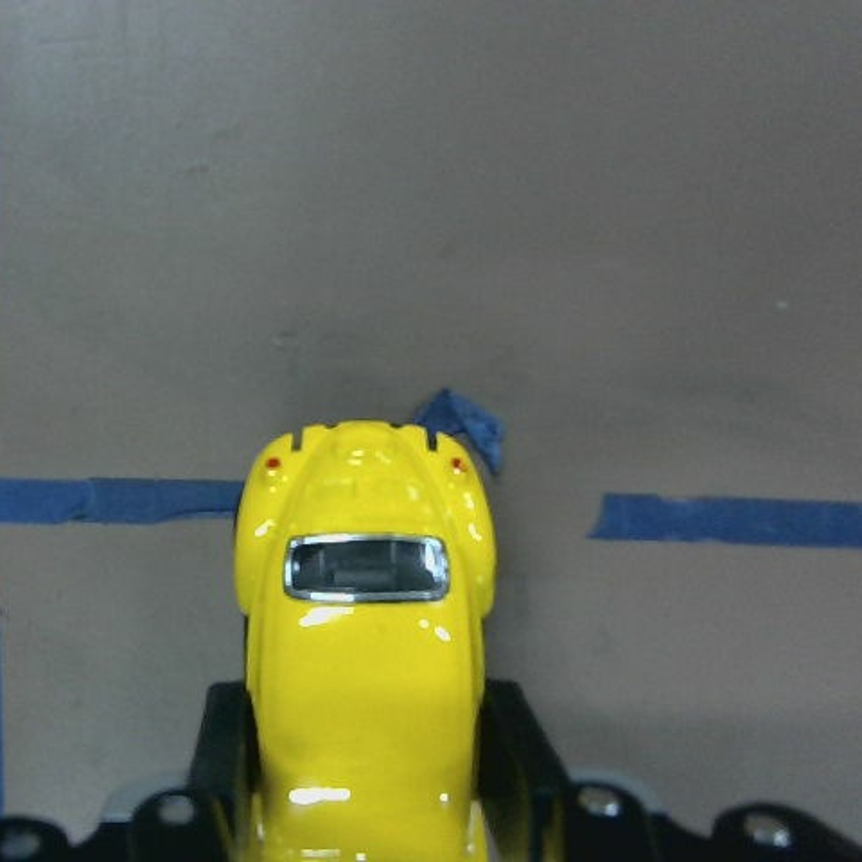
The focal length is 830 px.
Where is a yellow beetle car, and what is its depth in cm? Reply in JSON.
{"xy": [363, 543], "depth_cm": 14.4}
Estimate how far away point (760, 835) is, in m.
0.102
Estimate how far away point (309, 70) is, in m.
0.168
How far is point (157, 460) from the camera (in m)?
0.180
